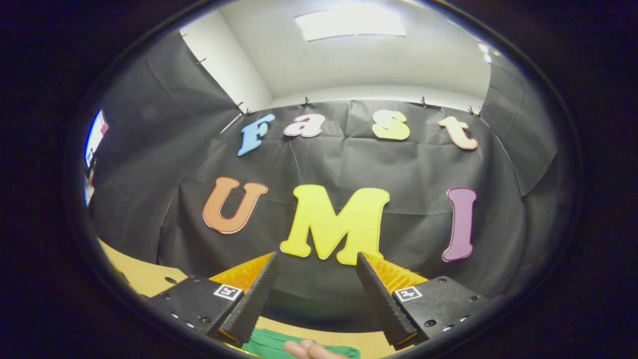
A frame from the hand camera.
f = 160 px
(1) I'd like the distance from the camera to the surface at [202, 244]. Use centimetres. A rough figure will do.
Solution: Roughly 50 cm from the viewpoint.
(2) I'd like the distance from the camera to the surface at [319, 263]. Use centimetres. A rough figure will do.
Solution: Roughly 44 cm from the viewpoint.
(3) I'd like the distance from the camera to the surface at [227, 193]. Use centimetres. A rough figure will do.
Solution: Roughly 66 cm from the viewpoint.
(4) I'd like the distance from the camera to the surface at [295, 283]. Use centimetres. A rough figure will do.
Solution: Roughly 40 cm from the viewpoint.
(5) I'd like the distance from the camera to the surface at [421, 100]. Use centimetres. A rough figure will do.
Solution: Roughly 77 cm from the viewpoint.
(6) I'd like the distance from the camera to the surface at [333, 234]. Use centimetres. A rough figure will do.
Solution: Roughly 49 cm from the viewpoint.
